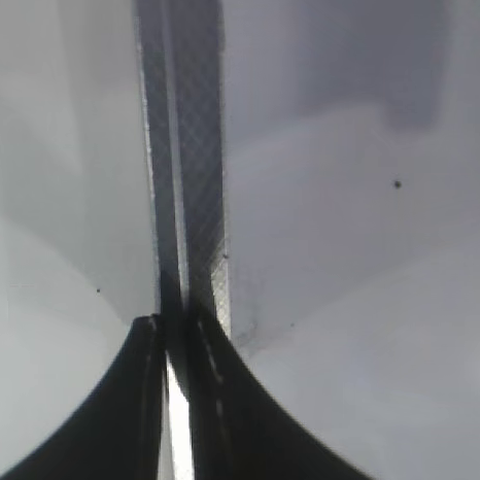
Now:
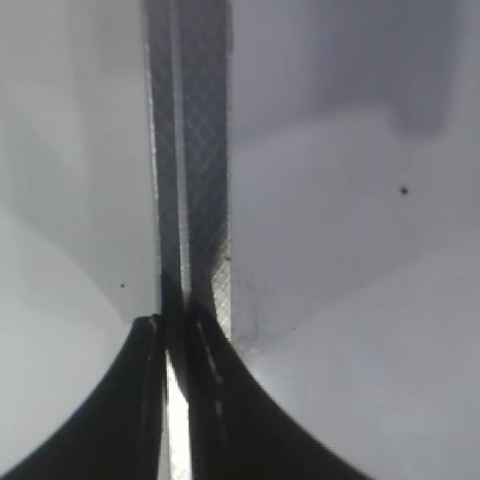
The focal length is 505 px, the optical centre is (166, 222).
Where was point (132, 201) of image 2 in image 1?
[127, 200]
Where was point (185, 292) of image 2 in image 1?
[184, 290]
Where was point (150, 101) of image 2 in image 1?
[145, 99]
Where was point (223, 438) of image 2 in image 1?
on the gripper
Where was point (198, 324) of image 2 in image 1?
on the gripper
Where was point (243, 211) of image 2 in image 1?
[239, 209]
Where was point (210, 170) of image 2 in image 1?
[205, 168]
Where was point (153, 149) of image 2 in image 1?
[148, 149]
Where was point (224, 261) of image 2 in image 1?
[221, 258]
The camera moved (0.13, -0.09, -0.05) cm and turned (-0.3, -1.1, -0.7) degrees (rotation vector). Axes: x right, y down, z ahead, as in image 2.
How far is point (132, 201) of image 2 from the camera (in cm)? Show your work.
Same point in image 1: (127, 200)
Lens distortion: small
Corrected for the turn = (127, 200) rotated by (0.3, 1.1, 0.7) degrees = (137, 197)
Disparity in x = 137 − 132 = 5 px, too small to triangulate
Depth by eye ≈ 12.0 cm
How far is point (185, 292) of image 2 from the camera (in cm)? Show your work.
Same point in image 1: (184, 290)
Lens distortion: small
Corrected for the turn = (184, 290) rotated by (0.3, 1.1, 0.7) degrees = (193, 288)
Disparity in x = 193 − 185 = 8 px, too small to triangulate
Depth by eye ≈ 12.8 cm
